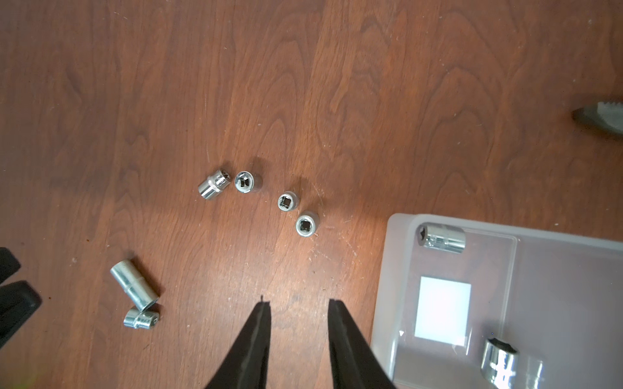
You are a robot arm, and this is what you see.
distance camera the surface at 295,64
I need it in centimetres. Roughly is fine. Approximately 19cm.
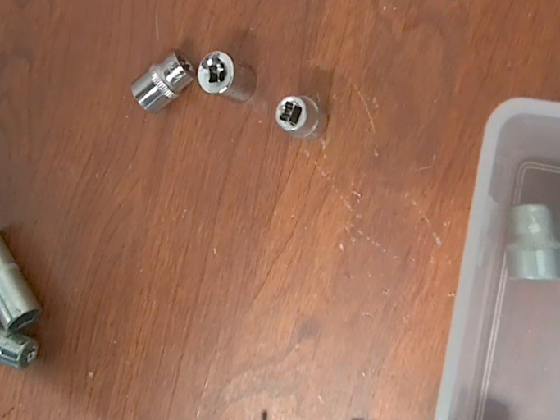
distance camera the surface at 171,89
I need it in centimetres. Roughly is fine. Approximately 24cm.
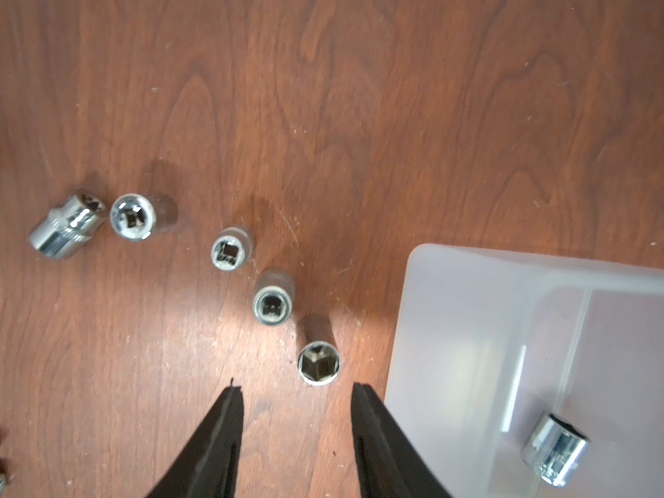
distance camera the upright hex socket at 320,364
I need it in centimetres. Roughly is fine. Approximately 12cm.
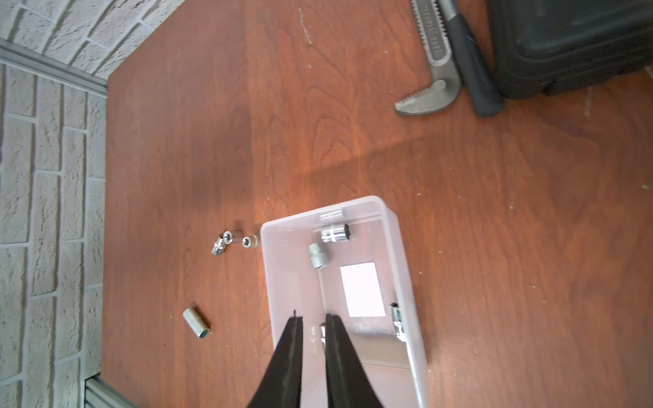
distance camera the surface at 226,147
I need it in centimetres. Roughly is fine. Approximately 34cm.
